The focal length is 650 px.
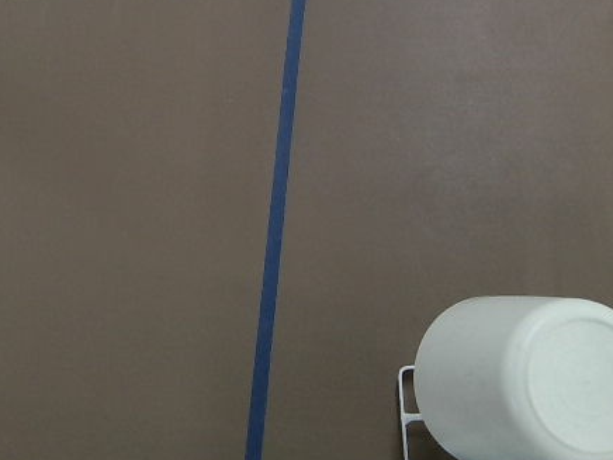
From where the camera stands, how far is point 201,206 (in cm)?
42.7

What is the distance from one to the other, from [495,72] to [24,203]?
1.077 feet

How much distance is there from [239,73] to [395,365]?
22.0cm

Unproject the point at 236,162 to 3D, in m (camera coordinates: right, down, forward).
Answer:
(-0.046, -0.045, 0.430)

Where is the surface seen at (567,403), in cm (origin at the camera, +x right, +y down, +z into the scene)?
(8.6, 5.7, 21.7)

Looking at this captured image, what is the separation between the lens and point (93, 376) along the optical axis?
410 millimetres

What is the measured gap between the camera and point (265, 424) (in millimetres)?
387

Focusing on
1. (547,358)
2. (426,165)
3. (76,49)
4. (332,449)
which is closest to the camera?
(547,358)

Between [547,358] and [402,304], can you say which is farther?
[402,304]

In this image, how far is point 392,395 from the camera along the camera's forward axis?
37.9 centimetres

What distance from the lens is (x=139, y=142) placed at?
1.460 feet

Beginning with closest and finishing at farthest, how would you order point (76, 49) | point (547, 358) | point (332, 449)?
point (547, 358) → point (332, 449) → point (76, 49)

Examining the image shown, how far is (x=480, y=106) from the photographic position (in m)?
0.41

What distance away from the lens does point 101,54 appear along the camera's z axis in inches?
18.38

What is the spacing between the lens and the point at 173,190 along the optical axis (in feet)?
1.42

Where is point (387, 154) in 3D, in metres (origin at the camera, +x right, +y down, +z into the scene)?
(0.052, -0.049, 0.416)

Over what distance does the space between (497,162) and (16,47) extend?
35.6 centimetres

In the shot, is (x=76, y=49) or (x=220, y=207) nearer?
(x=220, y=207)

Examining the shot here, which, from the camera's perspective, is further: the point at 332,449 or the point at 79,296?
the point at 79,296

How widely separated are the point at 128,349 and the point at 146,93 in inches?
6.91

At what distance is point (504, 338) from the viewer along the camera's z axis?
225 millimetres

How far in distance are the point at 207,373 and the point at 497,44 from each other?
28.0cm

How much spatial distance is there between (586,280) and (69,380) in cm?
31.9
